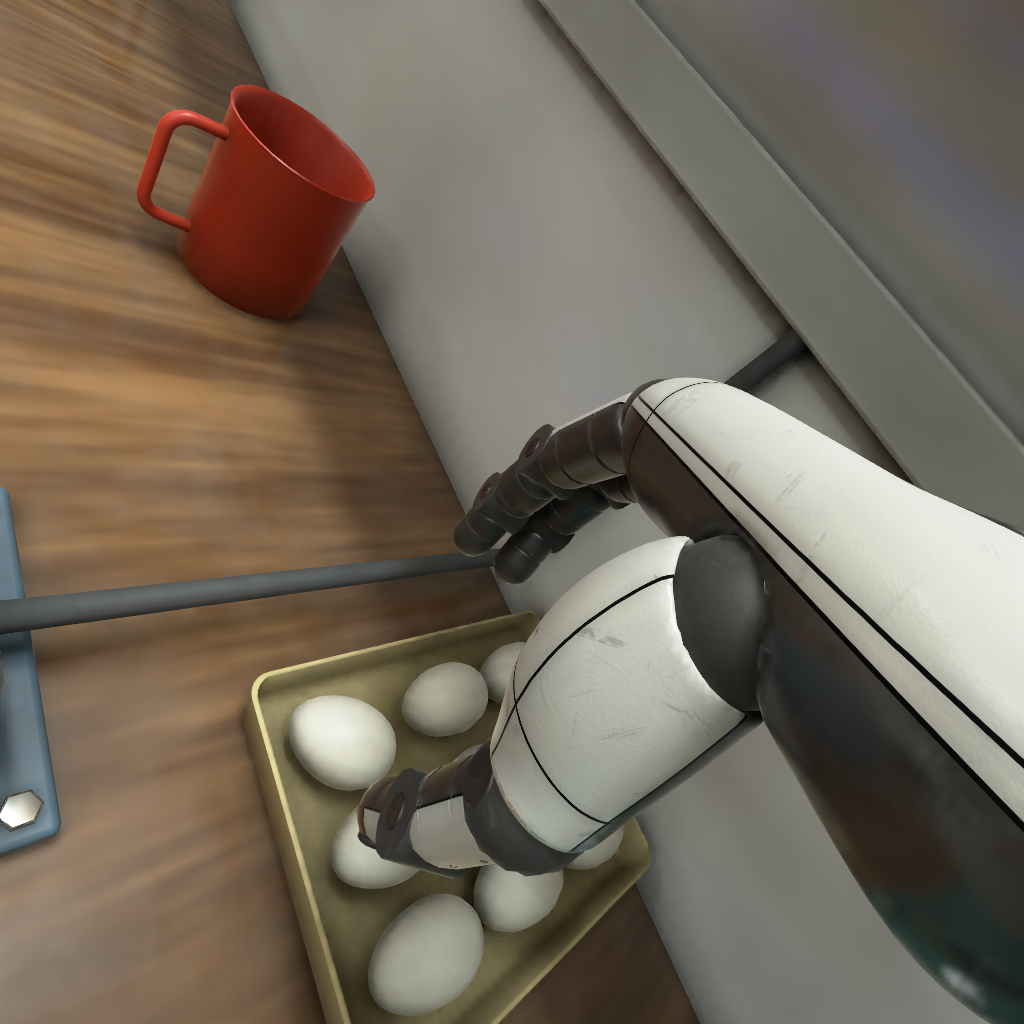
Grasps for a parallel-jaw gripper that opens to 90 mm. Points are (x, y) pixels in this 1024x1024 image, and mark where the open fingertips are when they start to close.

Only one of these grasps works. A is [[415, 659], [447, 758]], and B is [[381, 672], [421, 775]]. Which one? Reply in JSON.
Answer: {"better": "A", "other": "slips"}

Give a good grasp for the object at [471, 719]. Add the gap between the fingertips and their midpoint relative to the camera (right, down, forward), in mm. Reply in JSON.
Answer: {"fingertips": [[408, 663], [458, 756]], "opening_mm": 66, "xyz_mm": [-51, 127, 378]}

